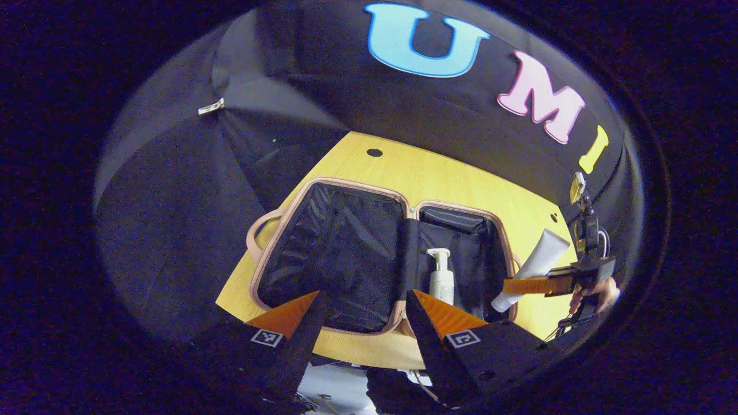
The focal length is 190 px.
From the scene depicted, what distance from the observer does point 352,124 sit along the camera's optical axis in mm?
662

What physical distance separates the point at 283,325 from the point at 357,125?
740mm

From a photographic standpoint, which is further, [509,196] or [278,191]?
[278,191]

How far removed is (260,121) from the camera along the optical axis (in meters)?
0.50

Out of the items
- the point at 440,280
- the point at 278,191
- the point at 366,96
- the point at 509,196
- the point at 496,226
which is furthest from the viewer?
the point at 278,191

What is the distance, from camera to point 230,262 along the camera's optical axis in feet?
1.88

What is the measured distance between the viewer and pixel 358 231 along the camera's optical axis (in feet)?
1.13

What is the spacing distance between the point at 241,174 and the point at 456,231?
2.276 feet

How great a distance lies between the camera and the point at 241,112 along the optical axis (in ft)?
1.37

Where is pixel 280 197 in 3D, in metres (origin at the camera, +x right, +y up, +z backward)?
(-0.394, 0.069, -0.727)

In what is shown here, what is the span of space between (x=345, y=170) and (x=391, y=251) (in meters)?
0.34

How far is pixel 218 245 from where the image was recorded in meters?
0.51

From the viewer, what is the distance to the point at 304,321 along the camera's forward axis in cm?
9.0

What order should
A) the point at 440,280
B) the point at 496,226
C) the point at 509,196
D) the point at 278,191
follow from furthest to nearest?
the point at 278,191 → the point at 509,196 → the point at 496,226 → the point at 440,280

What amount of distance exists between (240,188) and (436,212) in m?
0.63

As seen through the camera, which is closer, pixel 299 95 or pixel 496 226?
pixel 496 226

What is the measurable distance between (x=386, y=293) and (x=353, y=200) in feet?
0.72

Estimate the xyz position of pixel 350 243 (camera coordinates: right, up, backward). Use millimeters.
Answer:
(-40, -64, -325)

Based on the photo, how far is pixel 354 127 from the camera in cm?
67.6

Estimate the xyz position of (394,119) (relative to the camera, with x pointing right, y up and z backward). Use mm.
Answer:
(74, 366, -580)

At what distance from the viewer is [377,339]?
23.8cm

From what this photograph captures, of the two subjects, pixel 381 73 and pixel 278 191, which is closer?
pixel 381 73

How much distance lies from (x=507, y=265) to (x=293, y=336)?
39.5cm
